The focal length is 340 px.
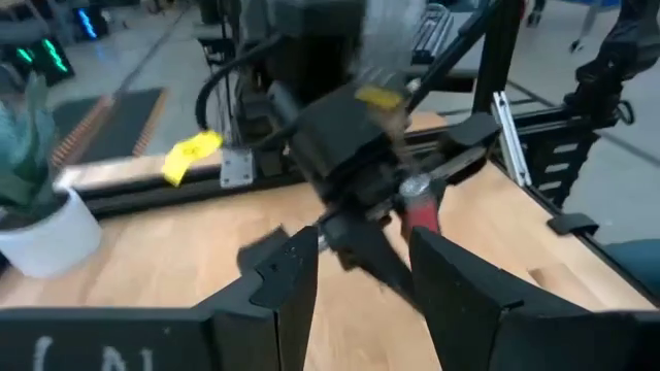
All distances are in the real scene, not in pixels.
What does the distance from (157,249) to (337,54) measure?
1.246 feet

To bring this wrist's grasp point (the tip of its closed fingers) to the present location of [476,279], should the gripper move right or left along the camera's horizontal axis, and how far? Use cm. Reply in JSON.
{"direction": "right", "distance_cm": 2.0}

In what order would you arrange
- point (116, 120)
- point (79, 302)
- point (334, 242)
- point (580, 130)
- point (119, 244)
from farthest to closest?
point (116, 120) > point (580, 130) > point (119, 244) > point (79, 302) > point (334, 242)

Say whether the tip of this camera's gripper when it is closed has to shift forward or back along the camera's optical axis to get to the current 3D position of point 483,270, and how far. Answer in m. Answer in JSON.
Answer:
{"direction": "back", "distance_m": 0.036}

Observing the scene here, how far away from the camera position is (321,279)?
391 millimetres

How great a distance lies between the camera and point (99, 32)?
4.98m

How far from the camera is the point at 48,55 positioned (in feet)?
11.87

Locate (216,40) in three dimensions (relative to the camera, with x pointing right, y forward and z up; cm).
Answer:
(-30.1, 85.7, 38.2)

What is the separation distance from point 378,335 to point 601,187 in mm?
1948

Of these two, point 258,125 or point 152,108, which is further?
point 152,108

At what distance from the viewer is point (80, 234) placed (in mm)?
431

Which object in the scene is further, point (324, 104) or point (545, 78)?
point (545, 78)

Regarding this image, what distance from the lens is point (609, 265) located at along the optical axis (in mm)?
378

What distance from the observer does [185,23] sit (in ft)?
17.36

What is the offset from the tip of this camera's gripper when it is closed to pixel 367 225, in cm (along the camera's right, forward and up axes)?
(1.0, 8.4, -0.2)

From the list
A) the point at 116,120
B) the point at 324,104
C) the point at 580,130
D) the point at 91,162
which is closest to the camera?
the point at 324,104

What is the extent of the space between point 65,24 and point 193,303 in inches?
232.42

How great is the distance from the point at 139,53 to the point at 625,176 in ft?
17.22

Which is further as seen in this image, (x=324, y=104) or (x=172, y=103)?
(x=172, y=103)

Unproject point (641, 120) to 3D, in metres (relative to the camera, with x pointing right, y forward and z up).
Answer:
(2.075, 2.220, 0.462)

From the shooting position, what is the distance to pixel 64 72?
12.330ft

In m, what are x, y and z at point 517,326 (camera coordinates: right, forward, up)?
(0.030, 0.054, -0.022)

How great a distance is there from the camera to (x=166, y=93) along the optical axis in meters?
3.22

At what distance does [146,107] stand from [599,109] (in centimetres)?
325.6

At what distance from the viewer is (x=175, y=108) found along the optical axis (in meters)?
2.91

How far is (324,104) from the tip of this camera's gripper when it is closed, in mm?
83

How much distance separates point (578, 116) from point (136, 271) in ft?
2.55
